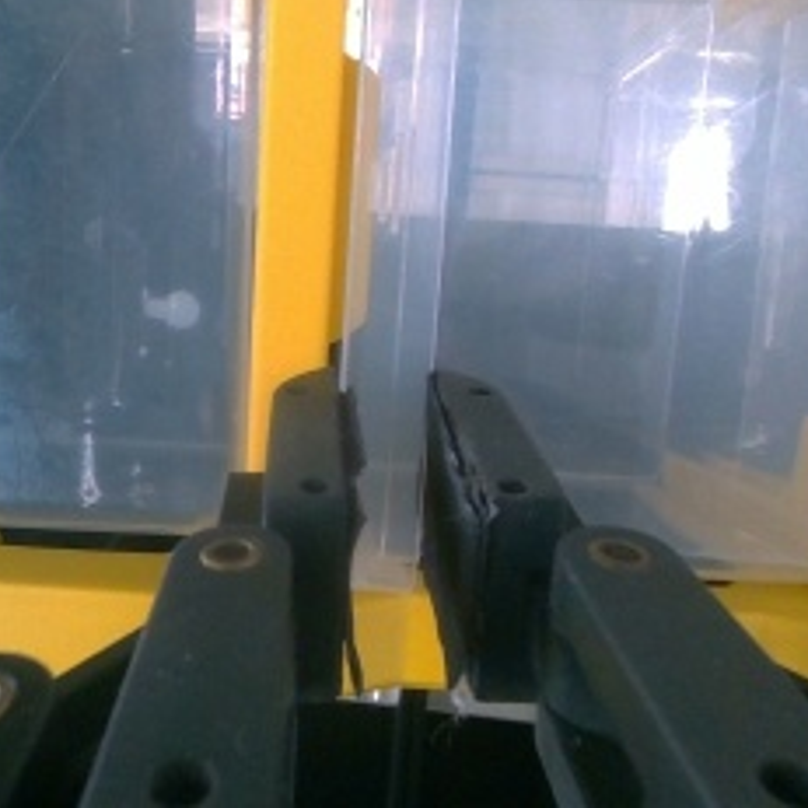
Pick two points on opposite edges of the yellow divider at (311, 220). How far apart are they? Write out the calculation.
Physical size: about 1.1 cm
Edges: (257, 218), (345, 222)
Apparent size = sqrt((345 - 257)^2 + (222 - 218)^2) = 88 px
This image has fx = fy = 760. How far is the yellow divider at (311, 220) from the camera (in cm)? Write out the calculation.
Depth = focal length * physical size / apparent size = 760 * 1.1 / 88 = 9.5 cm
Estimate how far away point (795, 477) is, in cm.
9.9
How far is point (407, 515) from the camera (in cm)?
9.3
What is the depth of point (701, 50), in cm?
9.7
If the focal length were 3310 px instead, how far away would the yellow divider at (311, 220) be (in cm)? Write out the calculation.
Depth = focal length * physical size / apparent size = 3310 * 1.1 / 88 = 41.4 cm
